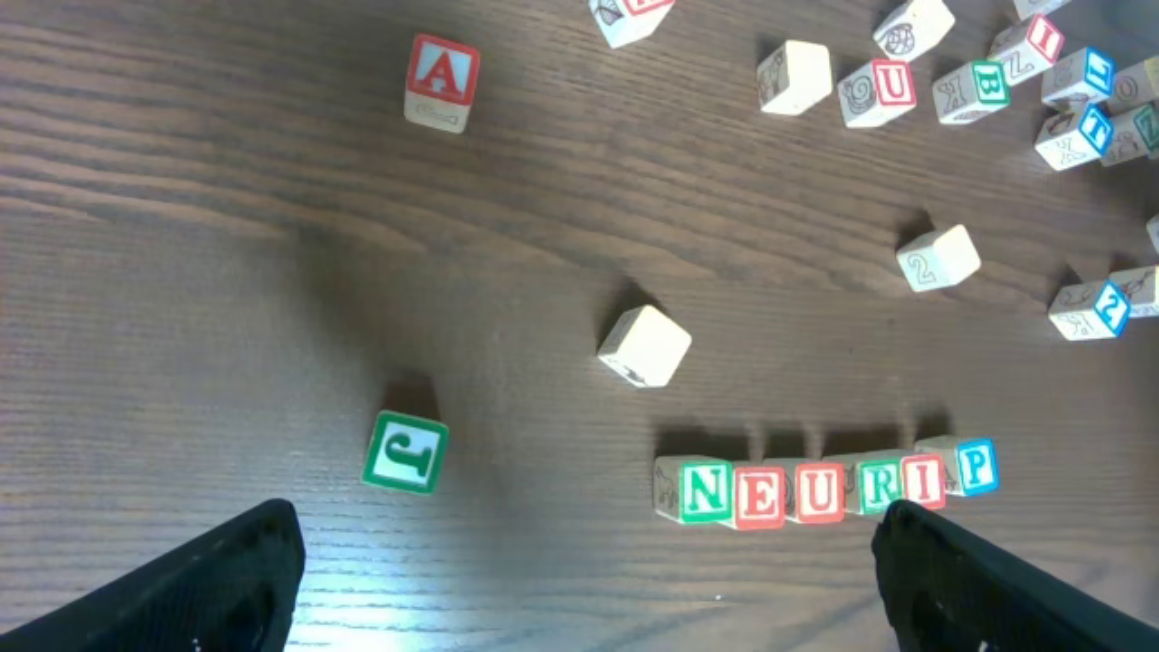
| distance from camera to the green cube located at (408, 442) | 248 millimeters |
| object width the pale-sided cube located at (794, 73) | 42 millimeters |
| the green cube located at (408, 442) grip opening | 29 millimeters |
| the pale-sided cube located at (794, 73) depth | 334 millimeters |
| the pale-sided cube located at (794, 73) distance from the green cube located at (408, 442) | 287 millimeters |
